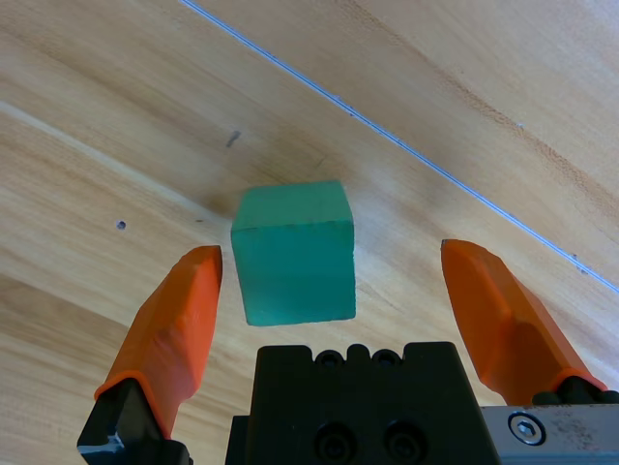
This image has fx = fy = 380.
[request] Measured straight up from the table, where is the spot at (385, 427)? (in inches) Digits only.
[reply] 4.3
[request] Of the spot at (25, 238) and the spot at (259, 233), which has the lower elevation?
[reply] spot at (25, 238)
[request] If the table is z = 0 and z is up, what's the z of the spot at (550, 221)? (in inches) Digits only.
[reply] 0.0
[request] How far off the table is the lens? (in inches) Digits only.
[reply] 6.0
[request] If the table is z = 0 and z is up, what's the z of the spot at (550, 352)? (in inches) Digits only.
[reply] 3.4
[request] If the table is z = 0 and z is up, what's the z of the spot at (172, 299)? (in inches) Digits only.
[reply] 2.6
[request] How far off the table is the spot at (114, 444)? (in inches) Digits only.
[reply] 4.1
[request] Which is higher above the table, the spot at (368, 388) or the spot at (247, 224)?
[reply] spot at (368, 388)
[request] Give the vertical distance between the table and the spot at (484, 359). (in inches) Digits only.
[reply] 2.8
